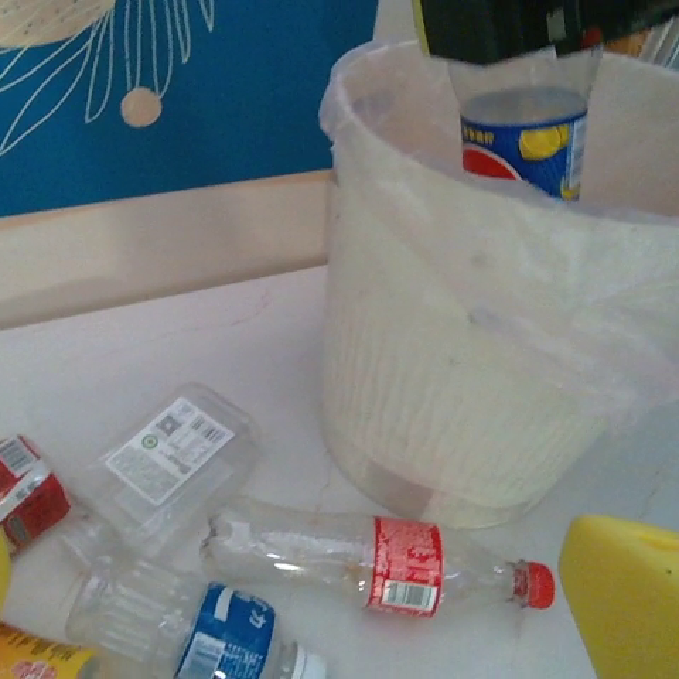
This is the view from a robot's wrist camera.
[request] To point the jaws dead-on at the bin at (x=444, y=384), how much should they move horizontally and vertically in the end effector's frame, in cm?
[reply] Aligning the claw with the bin at (x=444, y=384) in gripper coordinates takes 9.6 cm to the right and 9.2 cm down.
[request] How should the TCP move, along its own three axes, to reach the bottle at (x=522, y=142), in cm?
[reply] You'd move 11.1 cm to the right, 4.3 cm up and 20.0 cm forward.
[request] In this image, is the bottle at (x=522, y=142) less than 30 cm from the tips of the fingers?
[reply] yes
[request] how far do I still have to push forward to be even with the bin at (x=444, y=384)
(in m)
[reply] About 0.212 m.
